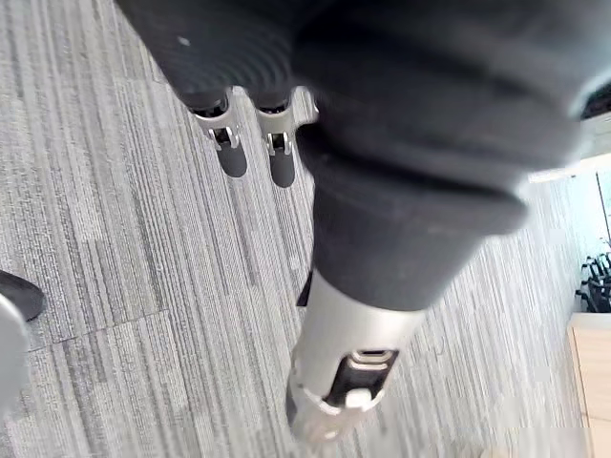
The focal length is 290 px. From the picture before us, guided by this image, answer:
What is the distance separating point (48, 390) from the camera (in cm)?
44.5

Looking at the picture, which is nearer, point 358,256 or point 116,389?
point 358,256

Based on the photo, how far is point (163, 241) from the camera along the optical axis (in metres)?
0.583

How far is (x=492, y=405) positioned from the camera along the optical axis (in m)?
1.540

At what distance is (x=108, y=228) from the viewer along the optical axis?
1.724ft

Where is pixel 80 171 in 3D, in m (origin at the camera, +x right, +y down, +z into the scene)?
(-0.413, -0.117, 0.511)

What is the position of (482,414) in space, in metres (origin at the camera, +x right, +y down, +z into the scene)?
(0.820, 0.870, 1.445)

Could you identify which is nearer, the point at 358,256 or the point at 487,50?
the point at 487,50

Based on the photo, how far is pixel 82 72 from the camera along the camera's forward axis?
20.83 inches

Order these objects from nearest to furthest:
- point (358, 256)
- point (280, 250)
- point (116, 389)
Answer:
point (358, 256) < point (116, 389) < point (280, 250)

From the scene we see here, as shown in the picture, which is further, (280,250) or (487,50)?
(280,250)

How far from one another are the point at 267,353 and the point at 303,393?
65.2 centimetres

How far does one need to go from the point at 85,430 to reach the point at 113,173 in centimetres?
43.8

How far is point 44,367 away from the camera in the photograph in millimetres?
446

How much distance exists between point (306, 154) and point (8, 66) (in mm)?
690

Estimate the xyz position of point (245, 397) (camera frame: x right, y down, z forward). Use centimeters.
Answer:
(-15.7, 35.7, 65.4)

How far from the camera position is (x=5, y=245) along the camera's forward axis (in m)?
0.436

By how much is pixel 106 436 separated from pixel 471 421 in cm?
147.3

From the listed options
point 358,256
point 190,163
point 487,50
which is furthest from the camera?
point 190,163

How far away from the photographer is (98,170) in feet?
1.733

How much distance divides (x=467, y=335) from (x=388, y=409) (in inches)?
27.86

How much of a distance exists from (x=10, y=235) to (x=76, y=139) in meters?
0.189

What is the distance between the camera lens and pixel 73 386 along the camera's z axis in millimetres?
465
